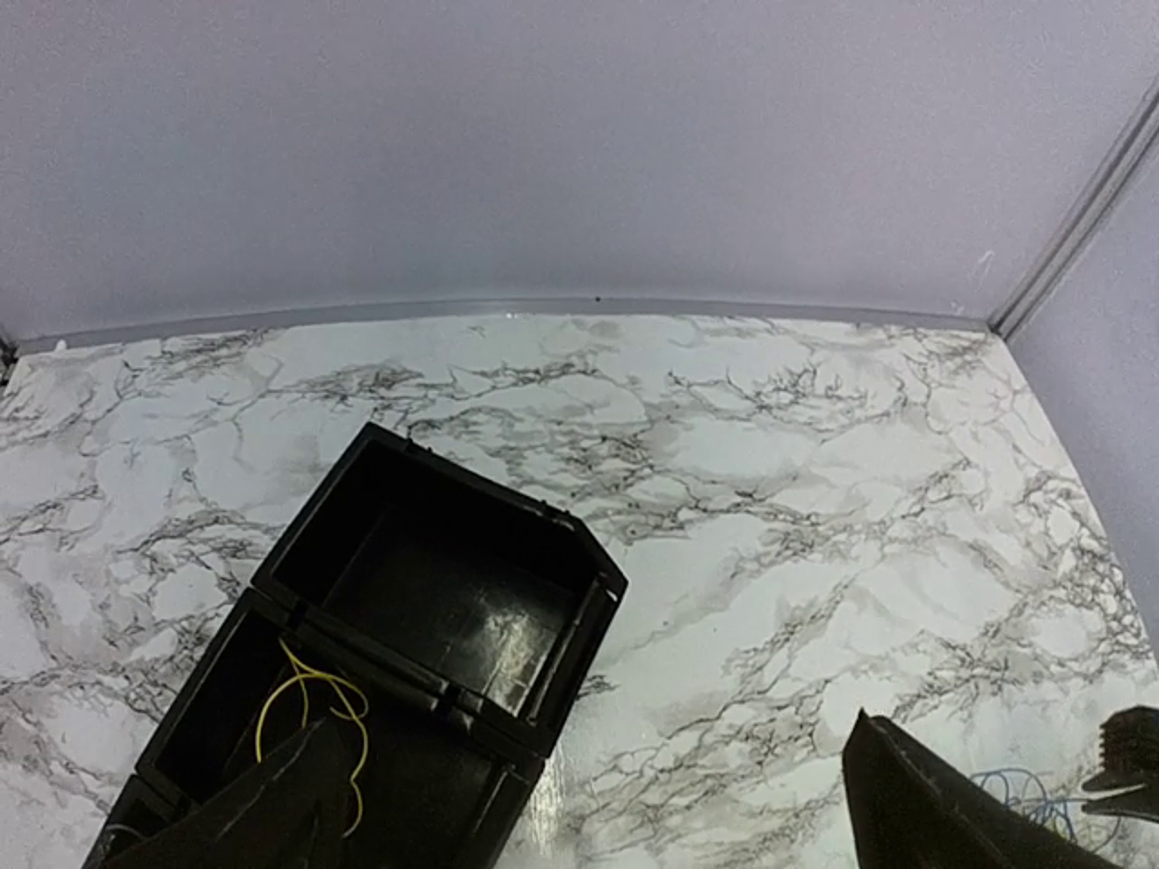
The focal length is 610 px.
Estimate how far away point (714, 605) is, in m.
0.399
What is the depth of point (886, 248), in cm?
55.8
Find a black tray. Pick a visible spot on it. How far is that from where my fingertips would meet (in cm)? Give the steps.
Where the fingertips would meet: at (596, 764), depth: about 9.3 cm
Black tray: at (460, 583), depth: about 38.1 cm
Ahead = object depth - fingertip depth = 38.1 - 9.3 = 28.8 cm
Right of the fingertips: about -8.4 cm
Down from the fingertips: about 3.5 cm
Distance = sqrt(ahead^2 + right^2 + down^2) = sqrt(28.8^2 + (-8.4)^2 + 3.5^2) = 30.2 cm
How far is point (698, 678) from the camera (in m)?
0.369
